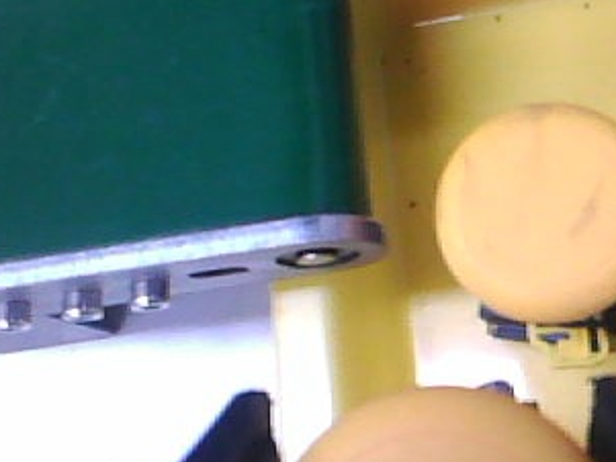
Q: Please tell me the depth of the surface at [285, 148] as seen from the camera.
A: Its depth is about 0.189m.
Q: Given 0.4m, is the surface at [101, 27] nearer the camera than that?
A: Yes.
